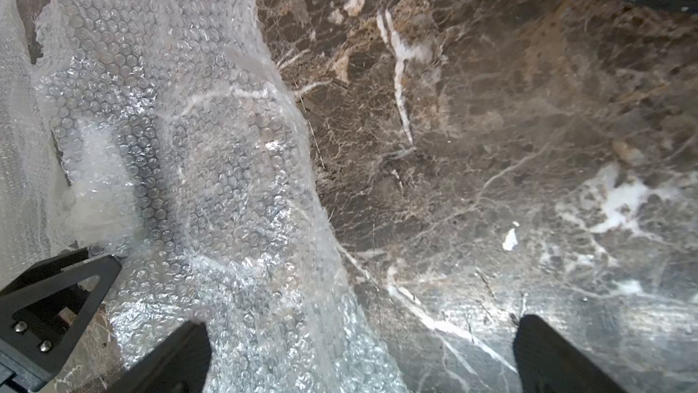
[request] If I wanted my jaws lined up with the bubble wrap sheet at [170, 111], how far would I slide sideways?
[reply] 17.7 centimeters left.
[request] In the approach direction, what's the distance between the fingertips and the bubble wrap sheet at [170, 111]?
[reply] 21.5 centimeters.
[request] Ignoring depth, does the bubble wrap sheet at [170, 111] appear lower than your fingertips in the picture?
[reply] No.
